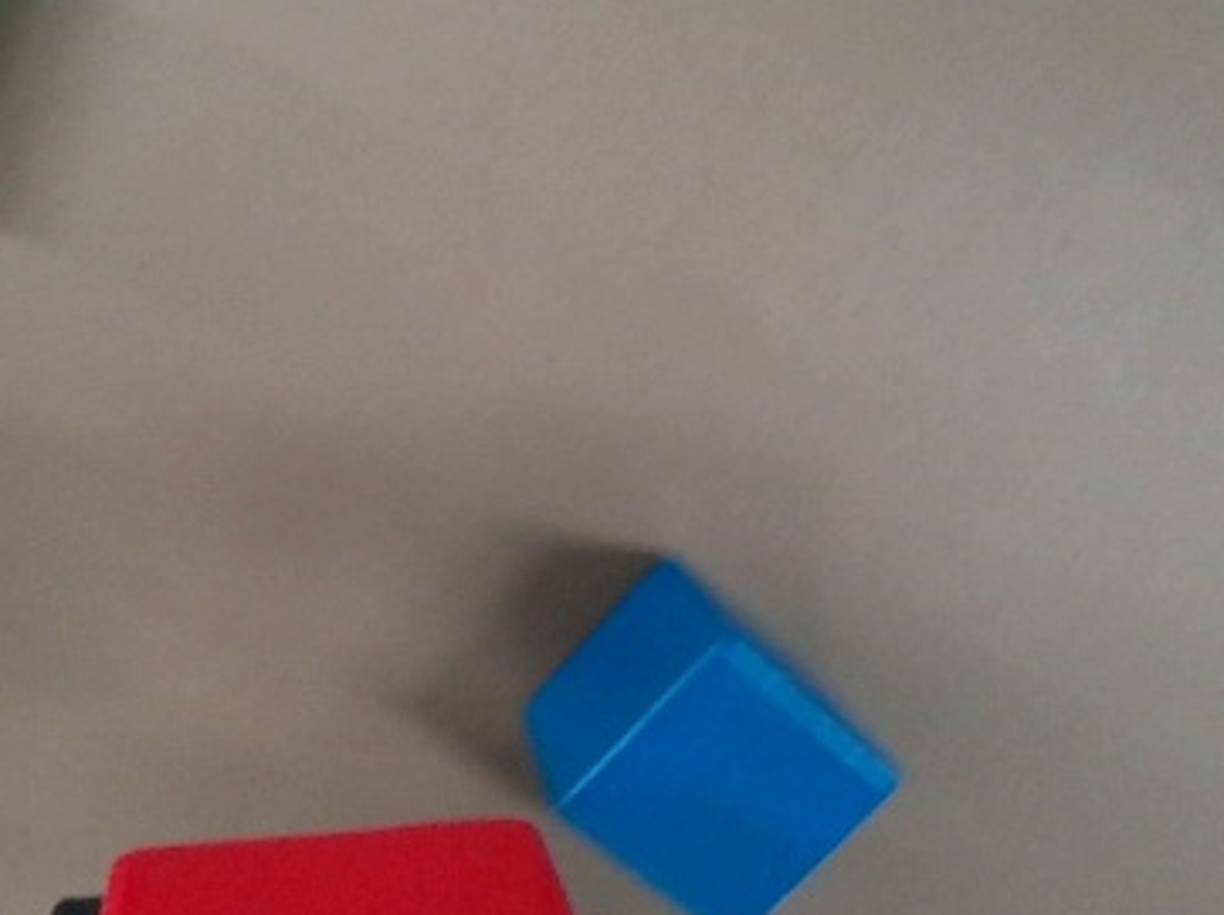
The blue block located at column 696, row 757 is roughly 6.5 centimeters across.
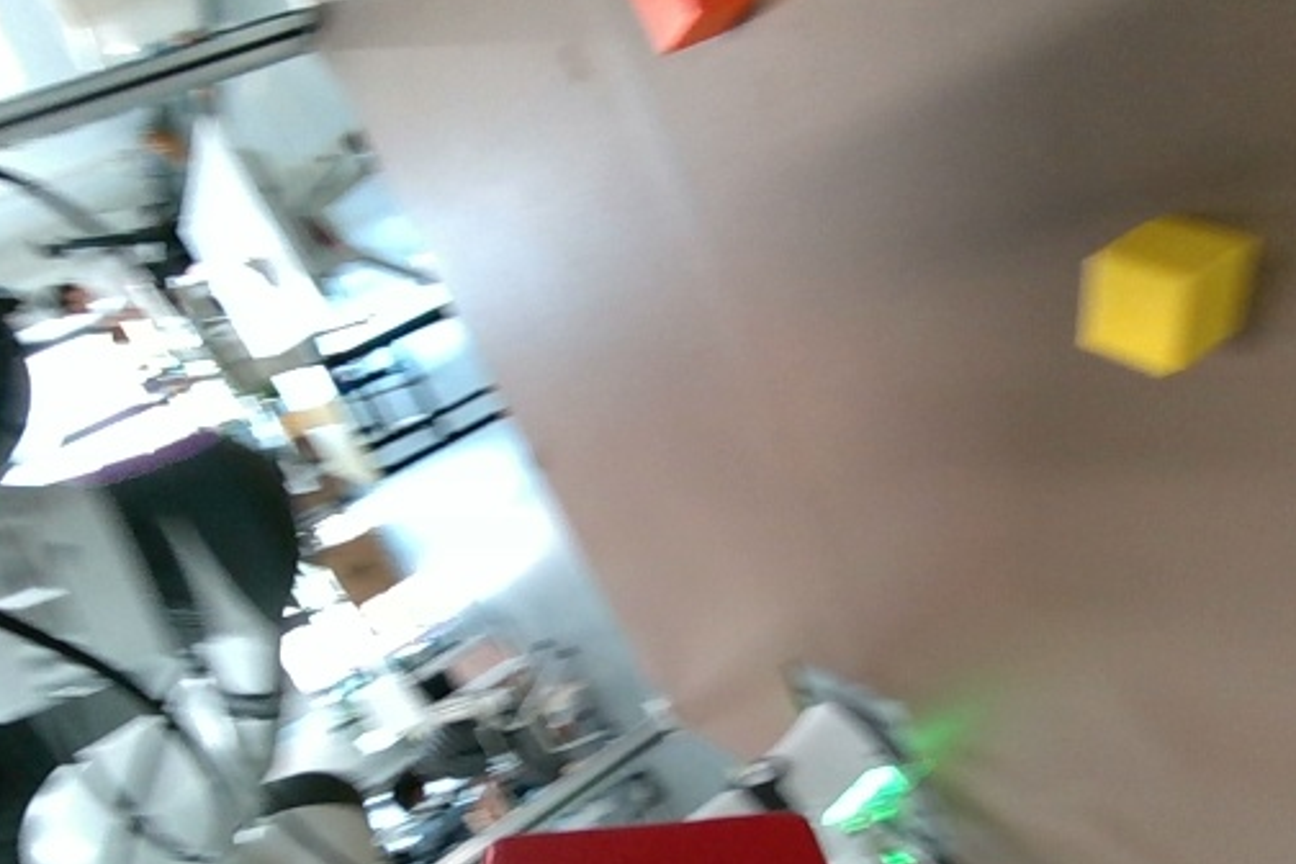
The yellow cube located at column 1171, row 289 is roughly 7.4 centimeters across.
